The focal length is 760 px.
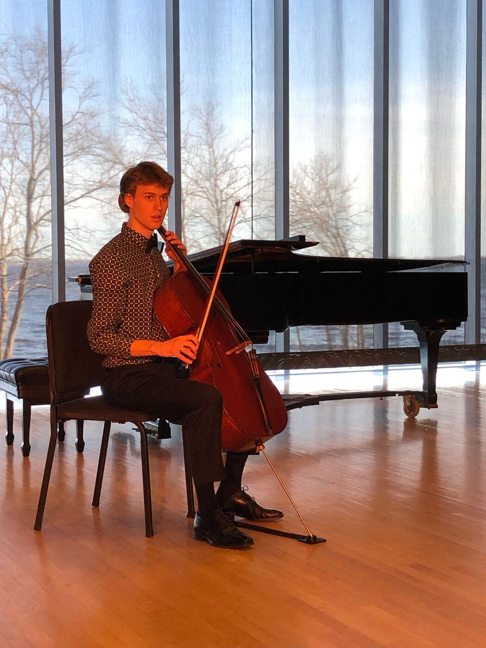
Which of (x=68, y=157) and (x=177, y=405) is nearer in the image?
(x=177, y=405)

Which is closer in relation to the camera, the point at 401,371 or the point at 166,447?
the point at 166,447

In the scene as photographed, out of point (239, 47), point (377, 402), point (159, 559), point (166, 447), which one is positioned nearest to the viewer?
point (159, 559)

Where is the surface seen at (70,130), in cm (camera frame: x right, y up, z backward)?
(-123, 138, -543)

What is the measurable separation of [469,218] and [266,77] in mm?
2220

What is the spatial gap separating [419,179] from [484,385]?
6.41 ft

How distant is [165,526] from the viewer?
2441mm

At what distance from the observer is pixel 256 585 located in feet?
6.33

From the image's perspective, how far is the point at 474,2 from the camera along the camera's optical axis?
22.0ft

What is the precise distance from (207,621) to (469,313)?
5.55 meters

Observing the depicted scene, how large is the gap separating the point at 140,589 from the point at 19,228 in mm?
3909

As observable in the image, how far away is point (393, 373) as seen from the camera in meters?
6.47

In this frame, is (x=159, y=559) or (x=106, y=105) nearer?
(x=159, y=559)

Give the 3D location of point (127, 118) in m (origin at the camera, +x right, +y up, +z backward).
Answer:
(-0.85, 1.52, -5.63)

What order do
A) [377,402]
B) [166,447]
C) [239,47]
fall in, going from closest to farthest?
[166,447] → [377,402] → [239,47]

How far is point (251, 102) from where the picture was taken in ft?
19.9

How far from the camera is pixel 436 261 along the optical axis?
4.38 m

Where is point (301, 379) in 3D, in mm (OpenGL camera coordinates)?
(463, -446, -6070)

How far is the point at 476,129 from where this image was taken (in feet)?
22.1

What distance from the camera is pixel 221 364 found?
2.27 metres

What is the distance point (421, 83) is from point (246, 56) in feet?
5.33

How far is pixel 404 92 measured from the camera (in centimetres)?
656

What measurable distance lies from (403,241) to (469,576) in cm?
488
